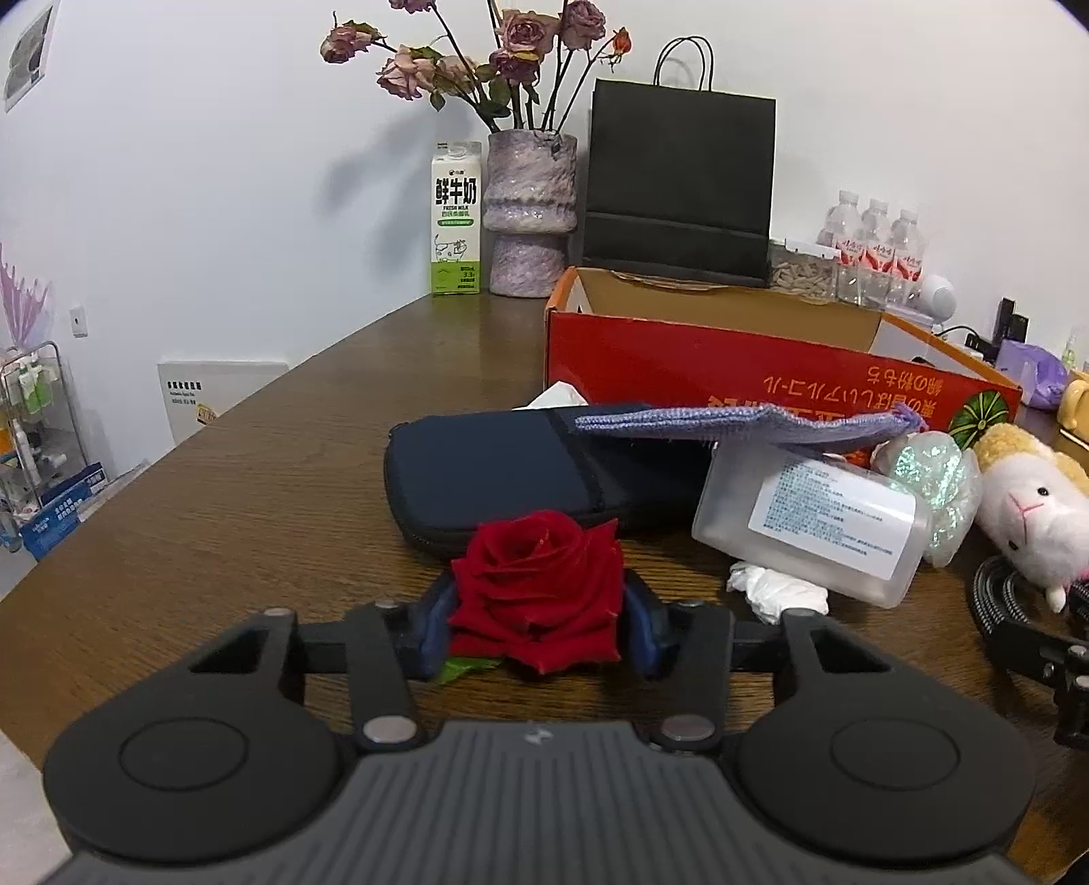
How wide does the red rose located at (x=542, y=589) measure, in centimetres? 4.5 centimetres
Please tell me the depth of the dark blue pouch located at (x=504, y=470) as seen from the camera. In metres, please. 0.196 metres
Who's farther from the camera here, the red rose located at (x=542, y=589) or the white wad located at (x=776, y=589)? the white wad
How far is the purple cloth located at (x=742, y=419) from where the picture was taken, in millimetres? 147 millimetres
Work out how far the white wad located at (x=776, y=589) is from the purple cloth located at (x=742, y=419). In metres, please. 0.059 metres
